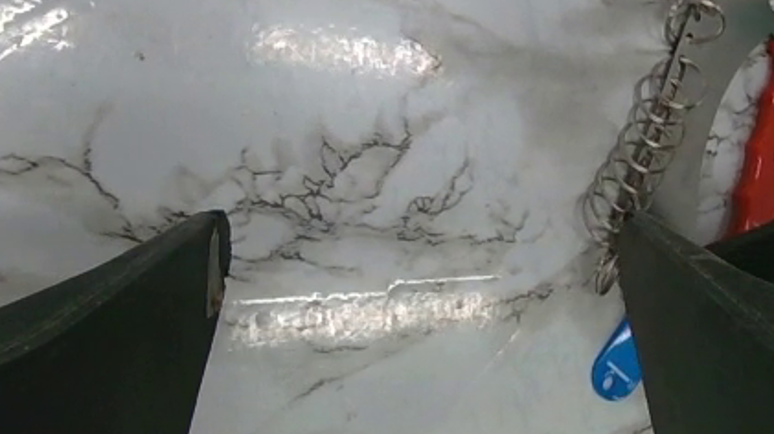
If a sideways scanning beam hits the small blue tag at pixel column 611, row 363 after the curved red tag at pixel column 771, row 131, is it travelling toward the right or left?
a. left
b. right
a.
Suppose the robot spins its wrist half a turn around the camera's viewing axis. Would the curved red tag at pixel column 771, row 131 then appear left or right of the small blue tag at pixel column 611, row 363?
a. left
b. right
a.
